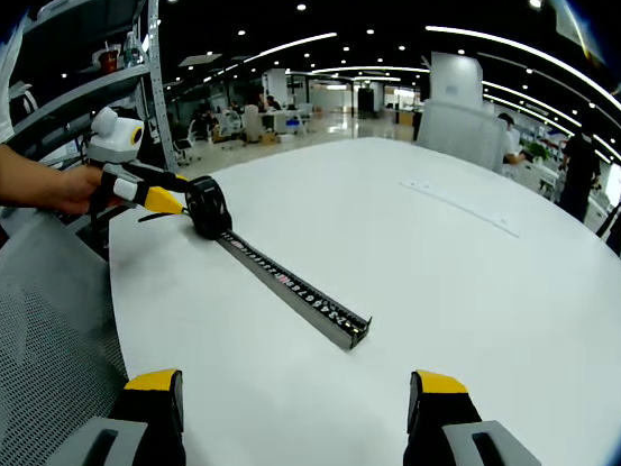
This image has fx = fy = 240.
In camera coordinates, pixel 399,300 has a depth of 223mm.
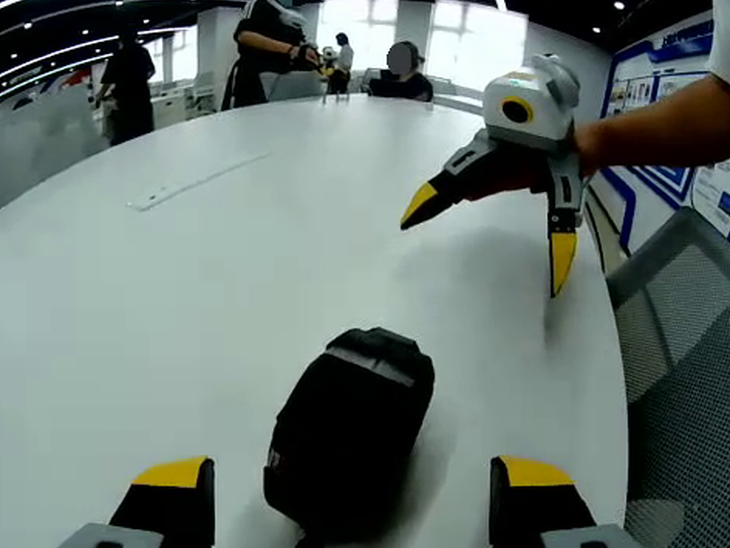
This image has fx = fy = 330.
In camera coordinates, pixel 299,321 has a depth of 248mm.
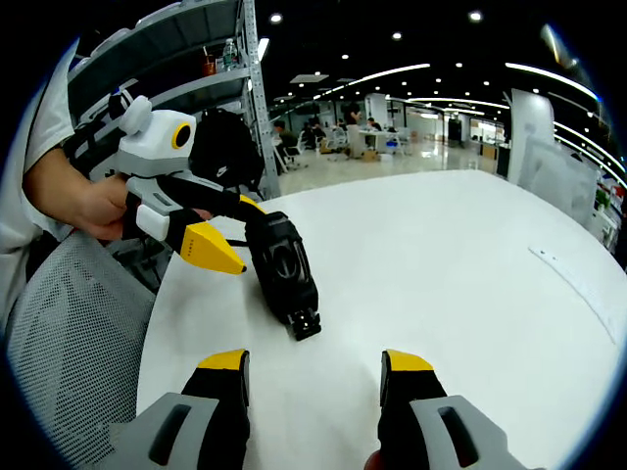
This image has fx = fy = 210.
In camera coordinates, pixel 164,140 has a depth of 126mm.
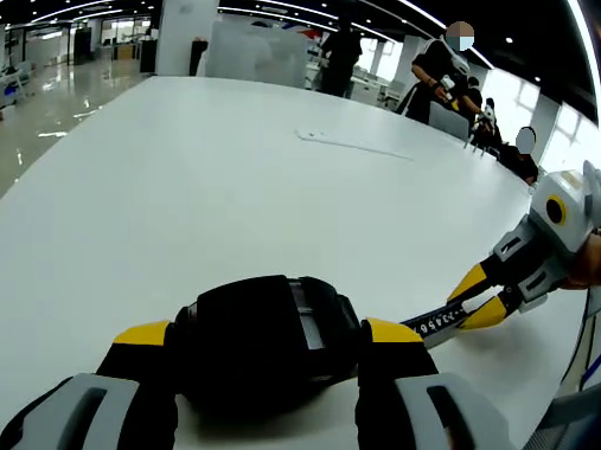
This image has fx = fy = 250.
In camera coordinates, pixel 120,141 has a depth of 325mm.
